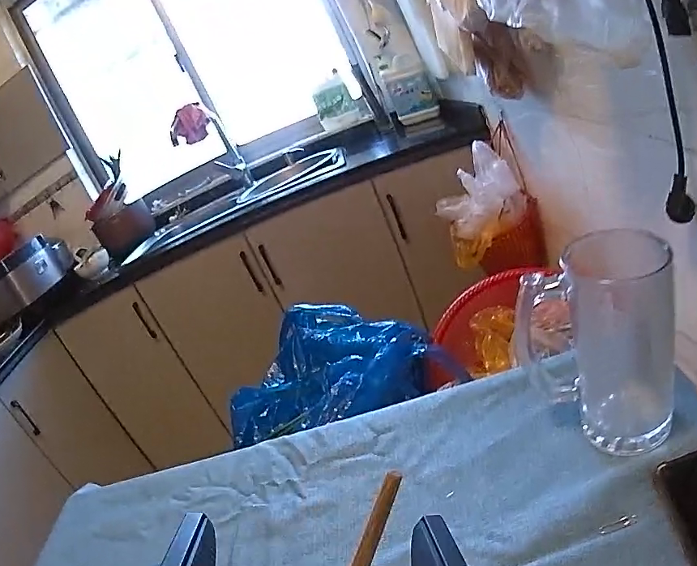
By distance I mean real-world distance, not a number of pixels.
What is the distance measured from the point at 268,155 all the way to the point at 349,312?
45.08 inches

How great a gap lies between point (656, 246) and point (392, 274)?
3.576 ft

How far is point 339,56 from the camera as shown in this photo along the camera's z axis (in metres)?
1.74

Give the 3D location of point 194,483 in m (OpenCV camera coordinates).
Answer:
(-0.162, 0.205, 0.471)

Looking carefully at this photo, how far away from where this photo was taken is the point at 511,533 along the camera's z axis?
0.30m

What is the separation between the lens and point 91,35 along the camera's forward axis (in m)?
1.66

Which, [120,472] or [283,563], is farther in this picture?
[120,472]

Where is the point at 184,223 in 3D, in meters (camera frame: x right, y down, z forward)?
(-0.539, -0.214, 1.601)

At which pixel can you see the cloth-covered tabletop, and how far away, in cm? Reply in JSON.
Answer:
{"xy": [483, 486], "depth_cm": 35.0}

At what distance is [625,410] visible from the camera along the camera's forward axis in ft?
1.04

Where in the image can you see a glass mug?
(621, 340)

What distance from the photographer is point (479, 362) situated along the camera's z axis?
32.21 inches

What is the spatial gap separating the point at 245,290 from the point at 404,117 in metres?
0.79

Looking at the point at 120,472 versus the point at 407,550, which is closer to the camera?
the point at 407,550

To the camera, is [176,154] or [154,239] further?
[176,154]

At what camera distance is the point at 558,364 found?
0.41 meters

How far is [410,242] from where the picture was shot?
1.35 m

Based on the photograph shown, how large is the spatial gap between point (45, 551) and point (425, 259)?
1.15 m

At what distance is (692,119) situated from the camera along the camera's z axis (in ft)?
1.32
